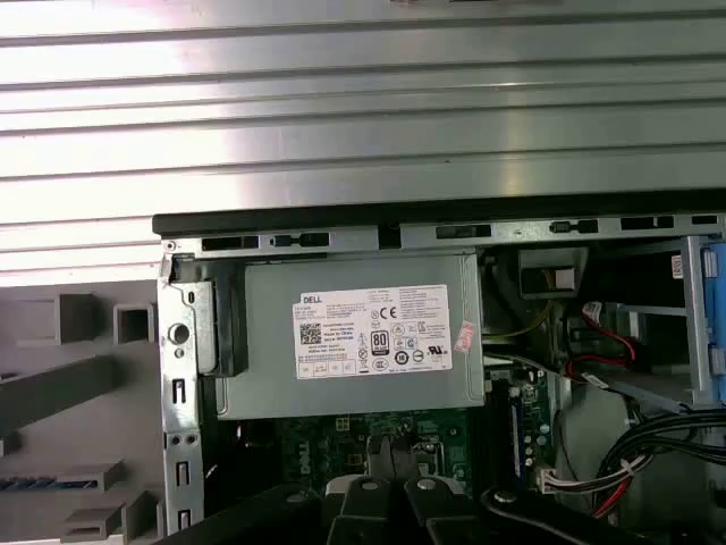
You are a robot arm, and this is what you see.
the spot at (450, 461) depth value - 36.1 cm
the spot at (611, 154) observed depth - 38.7 cm
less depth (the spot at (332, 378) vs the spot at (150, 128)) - the spot at (332, 378)
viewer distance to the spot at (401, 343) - 22.3 cm
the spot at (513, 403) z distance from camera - 34.6 cm
